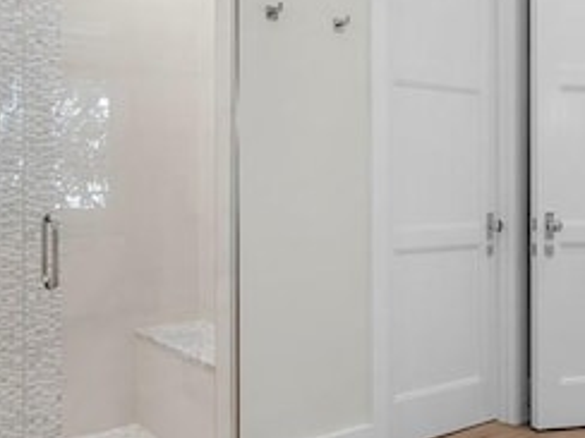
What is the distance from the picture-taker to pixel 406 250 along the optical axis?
9.76 ft

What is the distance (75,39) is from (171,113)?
0.48 meters

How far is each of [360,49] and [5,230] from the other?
1559 mm

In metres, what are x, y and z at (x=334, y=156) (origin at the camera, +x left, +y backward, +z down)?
(-0.15, -2.63, -0.24)

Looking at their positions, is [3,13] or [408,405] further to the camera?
[408,405]

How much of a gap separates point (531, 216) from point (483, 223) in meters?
0.22

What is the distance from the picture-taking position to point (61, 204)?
2569 millimetres

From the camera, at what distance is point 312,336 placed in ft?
8.53

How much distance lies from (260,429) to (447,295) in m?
1.14

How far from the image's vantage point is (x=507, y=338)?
3.33 metres

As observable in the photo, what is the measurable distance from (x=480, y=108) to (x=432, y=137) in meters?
0.36

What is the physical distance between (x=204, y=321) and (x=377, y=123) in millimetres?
1033

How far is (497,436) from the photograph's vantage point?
10.4 feet

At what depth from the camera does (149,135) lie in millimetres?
2706

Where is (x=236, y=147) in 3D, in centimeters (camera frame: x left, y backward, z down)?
(21, -239, -26)

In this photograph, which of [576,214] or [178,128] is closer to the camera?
[178,128]

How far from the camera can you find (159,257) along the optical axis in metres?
2.83

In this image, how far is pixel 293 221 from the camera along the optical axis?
253cm

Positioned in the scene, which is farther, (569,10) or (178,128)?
(569,10)

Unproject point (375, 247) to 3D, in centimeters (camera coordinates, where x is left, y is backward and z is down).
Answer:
(-32, -275, 11)

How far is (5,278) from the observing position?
103 inches
